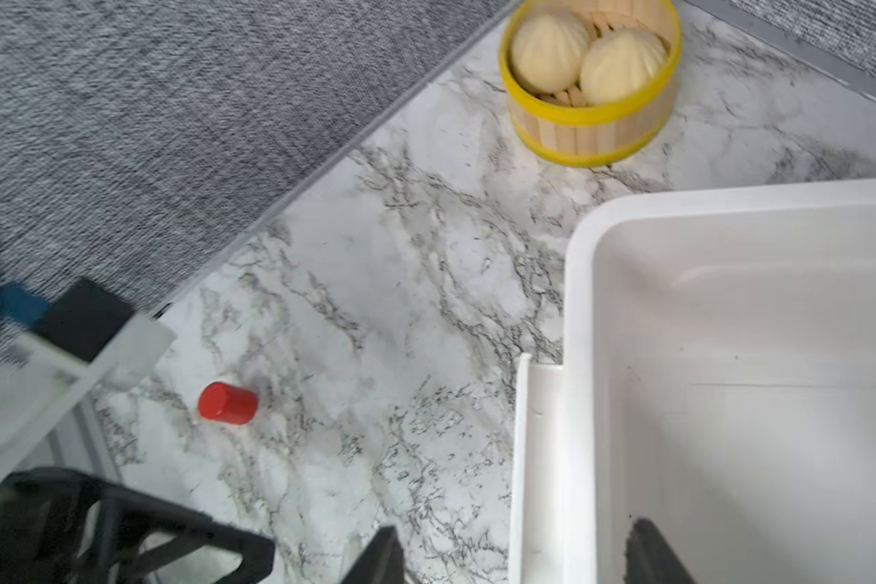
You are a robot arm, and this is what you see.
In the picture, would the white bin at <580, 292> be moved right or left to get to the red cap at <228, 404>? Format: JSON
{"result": "left"}

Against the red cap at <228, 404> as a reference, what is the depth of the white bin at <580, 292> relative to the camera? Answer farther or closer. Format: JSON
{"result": "closer"}

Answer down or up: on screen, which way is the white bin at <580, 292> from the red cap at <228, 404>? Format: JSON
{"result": "up"}

